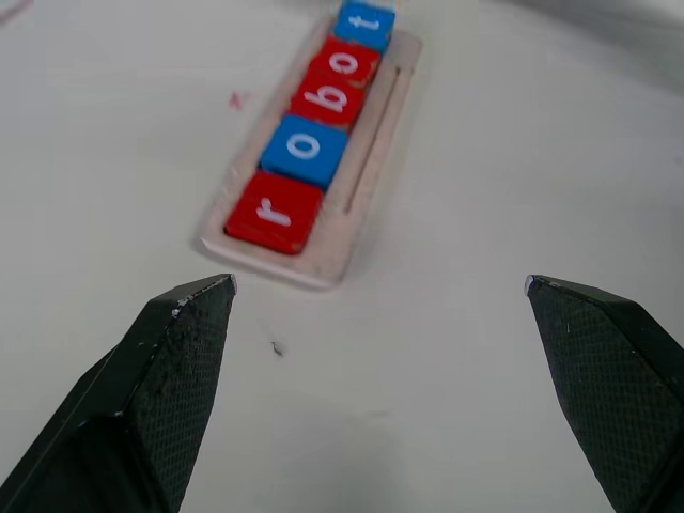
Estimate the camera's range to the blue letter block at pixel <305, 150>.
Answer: 182 mm
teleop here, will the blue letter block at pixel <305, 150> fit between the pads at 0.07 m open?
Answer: Yes
